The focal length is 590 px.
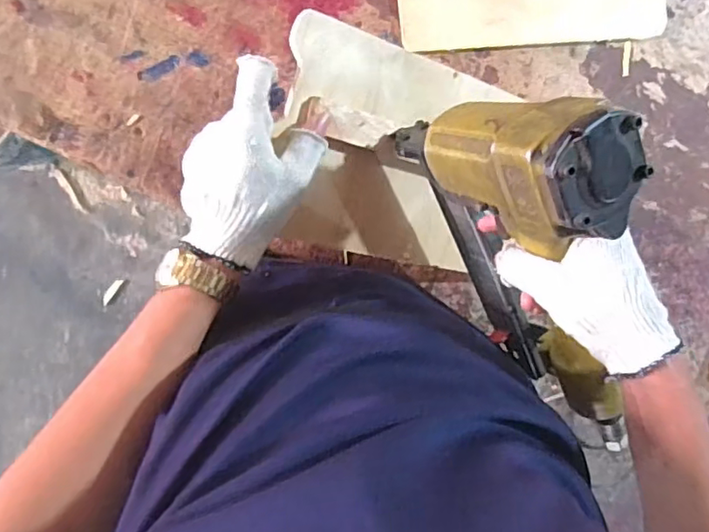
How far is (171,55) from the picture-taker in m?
0.564

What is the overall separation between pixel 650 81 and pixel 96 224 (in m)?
1.093

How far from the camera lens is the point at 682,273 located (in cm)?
64.4

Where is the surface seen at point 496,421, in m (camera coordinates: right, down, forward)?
(0.085, 0.090, 0.346)

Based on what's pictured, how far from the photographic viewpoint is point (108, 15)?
55.5 cm

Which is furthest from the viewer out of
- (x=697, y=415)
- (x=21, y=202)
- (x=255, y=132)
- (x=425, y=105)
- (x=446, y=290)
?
(x=21, y=202)

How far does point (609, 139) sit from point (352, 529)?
225 mm

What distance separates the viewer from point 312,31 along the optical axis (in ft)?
1.534

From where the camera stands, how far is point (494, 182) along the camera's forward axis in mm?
348

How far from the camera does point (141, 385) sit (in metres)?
0.398

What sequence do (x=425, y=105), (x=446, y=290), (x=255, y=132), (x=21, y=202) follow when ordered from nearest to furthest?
(x=255, y=132)
(x=425, y=105)
(x=446, y=290)
(x=21, y=202)

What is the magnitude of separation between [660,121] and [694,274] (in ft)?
0.593

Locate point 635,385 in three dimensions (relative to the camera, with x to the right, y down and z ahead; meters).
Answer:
(0.180, 0.076, 0.366)

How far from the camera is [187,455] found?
34.2 centimetres

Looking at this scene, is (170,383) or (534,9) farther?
(534,9)

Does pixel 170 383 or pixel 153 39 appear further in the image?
pixel 153 39

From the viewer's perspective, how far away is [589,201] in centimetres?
30.2

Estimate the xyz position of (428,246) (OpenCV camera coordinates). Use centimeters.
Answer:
(7.3, -2.0, 56.3)

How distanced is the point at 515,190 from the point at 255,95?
0.215 m

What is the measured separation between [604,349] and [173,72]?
0.452 meters

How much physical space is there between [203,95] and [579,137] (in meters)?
0.393

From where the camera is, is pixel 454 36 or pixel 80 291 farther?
pixel 80 291

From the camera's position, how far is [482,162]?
349mm
